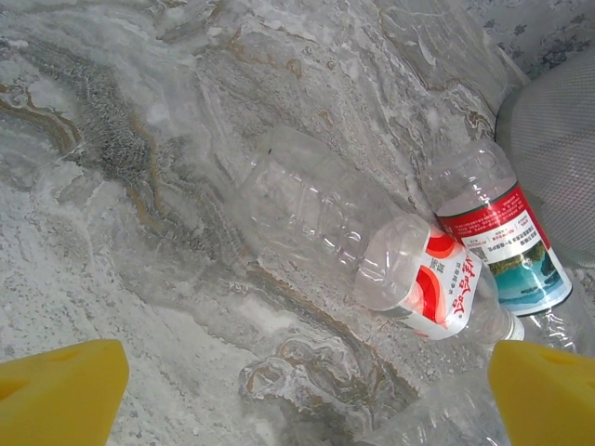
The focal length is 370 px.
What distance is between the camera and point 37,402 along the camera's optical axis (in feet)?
0.21

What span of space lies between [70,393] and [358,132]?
9.99 inches

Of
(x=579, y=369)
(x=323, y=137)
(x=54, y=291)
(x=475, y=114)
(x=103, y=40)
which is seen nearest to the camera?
(x=579, y=369)

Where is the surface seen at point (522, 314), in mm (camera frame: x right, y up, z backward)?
(162, -67, -265)

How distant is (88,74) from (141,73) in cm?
2.8

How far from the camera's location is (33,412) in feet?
0.21

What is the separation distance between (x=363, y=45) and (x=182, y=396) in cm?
29.2

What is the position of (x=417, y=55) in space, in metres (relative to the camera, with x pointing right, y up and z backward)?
(0.109, 0.159, -0.342)

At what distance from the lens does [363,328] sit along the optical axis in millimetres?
251

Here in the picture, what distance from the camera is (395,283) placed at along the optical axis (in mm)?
200

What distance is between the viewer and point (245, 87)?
246 mm

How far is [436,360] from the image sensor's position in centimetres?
27.6

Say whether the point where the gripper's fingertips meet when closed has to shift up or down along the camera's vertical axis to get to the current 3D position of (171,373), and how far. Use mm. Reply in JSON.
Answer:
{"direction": "down", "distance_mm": 43}

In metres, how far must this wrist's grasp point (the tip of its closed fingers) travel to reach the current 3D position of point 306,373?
0.14

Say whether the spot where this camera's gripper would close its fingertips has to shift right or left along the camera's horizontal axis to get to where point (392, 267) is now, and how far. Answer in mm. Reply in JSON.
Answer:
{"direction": "right", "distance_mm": 49}

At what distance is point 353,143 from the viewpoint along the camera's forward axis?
0.28 meters

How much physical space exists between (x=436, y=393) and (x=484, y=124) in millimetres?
263

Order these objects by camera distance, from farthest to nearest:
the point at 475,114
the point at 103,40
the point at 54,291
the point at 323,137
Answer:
the point at 475,114
the point at 323,137
the point at 103,40
the point at 54,291

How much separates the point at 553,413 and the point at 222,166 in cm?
19.8

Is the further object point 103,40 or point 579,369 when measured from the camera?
point 103,40

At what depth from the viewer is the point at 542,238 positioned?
260 millimetres

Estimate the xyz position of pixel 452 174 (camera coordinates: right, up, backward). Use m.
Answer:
(0.115, 0.038, -0.278)

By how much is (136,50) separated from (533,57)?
451 millimetres

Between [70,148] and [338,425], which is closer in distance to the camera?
[70,148]

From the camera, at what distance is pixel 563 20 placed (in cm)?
39.4

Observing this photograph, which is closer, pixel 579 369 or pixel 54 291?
pixel 579 369

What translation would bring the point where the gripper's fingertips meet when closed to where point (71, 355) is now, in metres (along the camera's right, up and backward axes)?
(-0.053, 0.006, 0.013)
